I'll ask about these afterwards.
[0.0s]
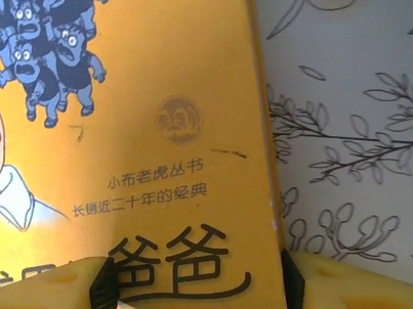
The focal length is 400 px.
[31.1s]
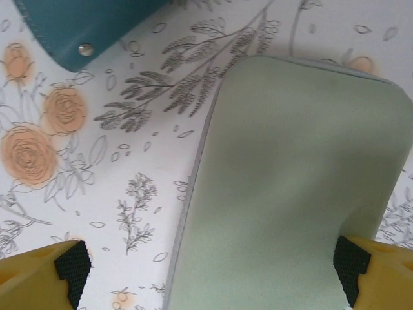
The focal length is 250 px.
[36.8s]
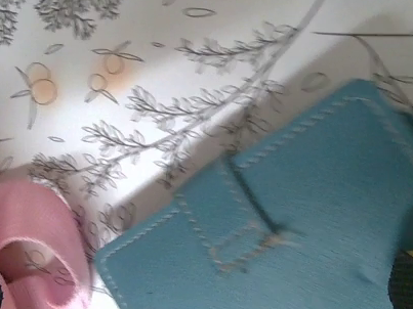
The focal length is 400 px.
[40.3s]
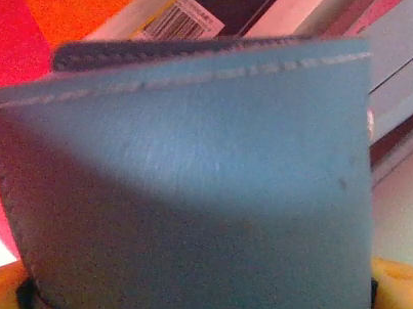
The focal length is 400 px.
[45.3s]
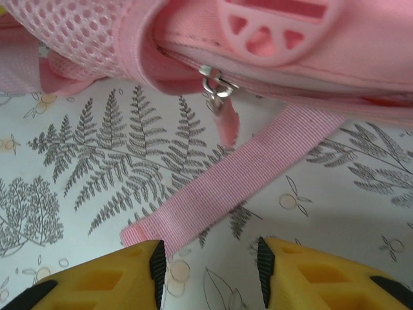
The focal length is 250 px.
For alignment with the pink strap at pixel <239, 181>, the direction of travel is right.
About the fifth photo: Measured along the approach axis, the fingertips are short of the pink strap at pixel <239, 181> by 5.1 centimeters.
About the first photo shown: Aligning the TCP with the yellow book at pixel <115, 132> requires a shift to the left.
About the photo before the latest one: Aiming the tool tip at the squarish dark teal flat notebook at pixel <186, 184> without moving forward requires 0.2 centimeters left and 4.0 centimeters up.
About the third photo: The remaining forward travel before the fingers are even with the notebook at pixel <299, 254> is 1.1 centimeters.
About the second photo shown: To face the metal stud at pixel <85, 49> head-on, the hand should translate 6.1 centimeters left and 6.6 centimeters up.
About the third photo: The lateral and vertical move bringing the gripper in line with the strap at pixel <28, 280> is 6.8 centimeters left and 5.9 centimeters down.
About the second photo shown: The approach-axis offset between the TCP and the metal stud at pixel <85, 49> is 6.3 centimeters.
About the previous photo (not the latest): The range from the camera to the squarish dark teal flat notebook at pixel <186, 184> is 5.7 centimeters.
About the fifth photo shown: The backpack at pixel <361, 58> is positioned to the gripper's right.
